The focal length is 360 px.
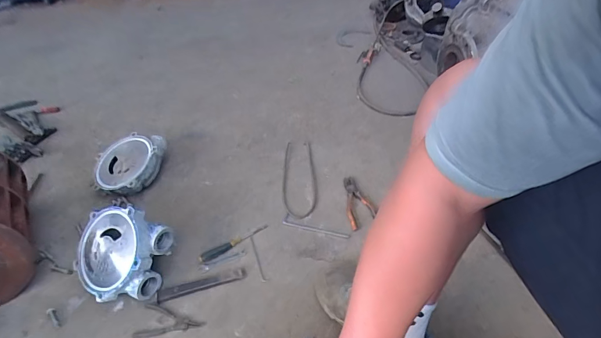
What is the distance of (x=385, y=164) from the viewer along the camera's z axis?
106.1cm

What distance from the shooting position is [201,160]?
1130mm

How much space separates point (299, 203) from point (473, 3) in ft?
2.507

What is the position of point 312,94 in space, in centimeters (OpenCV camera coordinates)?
(4.4, -27.3, 131.1)

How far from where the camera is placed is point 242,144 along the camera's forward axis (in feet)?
3.835

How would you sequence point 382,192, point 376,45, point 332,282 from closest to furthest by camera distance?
point 332,282 → point 382,192 → point 376,45

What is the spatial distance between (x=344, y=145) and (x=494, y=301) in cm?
58.2

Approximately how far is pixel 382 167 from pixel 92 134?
1.020 m

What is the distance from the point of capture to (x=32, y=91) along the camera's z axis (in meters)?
1.579

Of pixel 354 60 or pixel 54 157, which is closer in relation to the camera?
pixel 54 157

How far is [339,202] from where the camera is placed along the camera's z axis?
99.2 centimetres

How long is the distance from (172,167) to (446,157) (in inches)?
37.50

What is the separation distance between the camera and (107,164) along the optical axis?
103.7cm

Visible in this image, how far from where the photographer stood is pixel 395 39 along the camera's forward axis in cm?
147.0

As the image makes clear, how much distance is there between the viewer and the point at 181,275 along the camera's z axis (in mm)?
862

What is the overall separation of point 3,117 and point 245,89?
880mm

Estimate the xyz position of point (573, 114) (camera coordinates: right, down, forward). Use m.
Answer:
(0.190, -0.038, 0.249)

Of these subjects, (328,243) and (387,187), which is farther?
(387,187)

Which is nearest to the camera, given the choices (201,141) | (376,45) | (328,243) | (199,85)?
(328,243)

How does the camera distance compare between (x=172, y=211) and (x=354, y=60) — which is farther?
(x=354, y=60)

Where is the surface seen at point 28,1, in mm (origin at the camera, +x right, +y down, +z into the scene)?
(-1112, -685, 1463)

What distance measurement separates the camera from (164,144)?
1093 mm

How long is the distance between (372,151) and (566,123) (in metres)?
0.851
